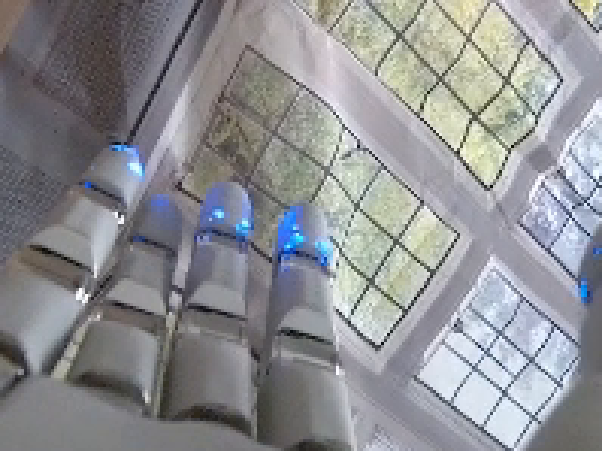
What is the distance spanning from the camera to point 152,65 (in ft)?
2.356

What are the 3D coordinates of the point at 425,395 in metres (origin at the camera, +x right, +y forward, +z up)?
(0.160, 0.867, -0.205)

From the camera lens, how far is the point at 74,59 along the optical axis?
0.724m

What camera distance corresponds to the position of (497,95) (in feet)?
2.695

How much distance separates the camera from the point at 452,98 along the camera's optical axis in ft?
2.624

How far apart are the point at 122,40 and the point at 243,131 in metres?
0.154

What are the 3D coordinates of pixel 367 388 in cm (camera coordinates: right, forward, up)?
(8.3, 83.8, -19.1)

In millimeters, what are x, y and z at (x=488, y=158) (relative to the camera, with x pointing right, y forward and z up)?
(228, 836, 73)

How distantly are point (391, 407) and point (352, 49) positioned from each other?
41.1 cm

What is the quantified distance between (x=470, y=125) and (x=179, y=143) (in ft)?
1.128

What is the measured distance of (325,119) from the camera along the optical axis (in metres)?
0.730

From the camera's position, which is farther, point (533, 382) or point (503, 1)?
point (533, 382)

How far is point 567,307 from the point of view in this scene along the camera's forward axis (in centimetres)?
91.7

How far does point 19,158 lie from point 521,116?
1.937ft

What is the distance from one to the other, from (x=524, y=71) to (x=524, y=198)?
14.6 cm

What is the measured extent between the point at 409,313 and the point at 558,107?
0.981 feet

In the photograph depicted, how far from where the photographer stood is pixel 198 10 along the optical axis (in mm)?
721

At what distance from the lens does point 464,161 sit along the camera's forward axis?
32.31 inches

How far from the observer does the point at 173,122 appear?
73.7 cm
